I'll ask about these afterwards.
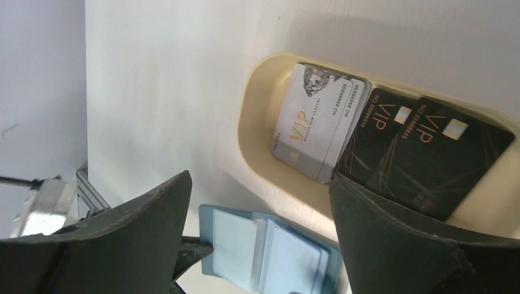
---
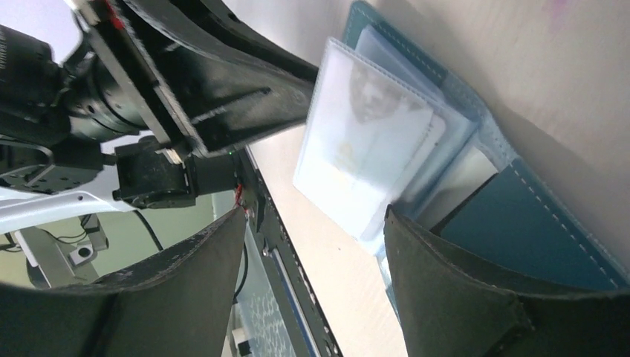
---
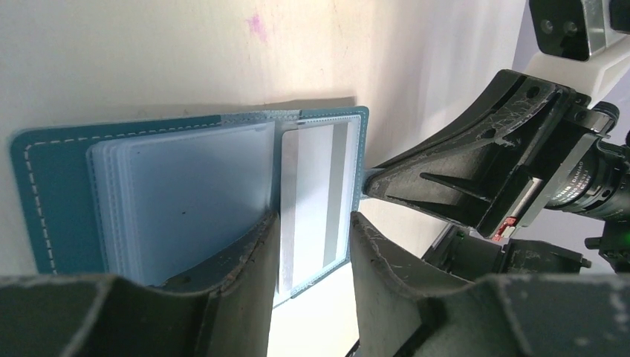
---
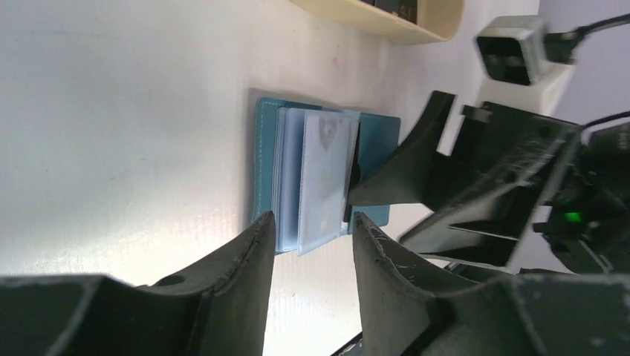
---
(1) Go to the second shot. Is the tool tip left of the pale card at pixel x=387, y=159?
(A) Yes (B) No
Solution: (A)
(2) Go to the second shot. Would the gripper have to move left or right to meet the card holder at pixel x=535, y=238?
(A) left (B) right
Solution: (B)
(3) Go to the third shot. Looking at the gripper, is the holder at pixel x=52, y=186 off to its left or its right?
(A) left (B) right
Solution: (A)
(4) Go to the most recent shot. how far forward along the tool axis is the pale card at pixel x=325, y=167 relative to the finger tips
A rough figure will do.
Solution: 3 inches
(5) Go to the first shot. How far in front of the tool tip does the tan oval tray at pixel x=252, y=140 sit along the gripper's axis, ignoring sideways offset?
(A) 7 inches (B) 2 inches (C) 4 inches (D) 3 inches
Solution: (D)
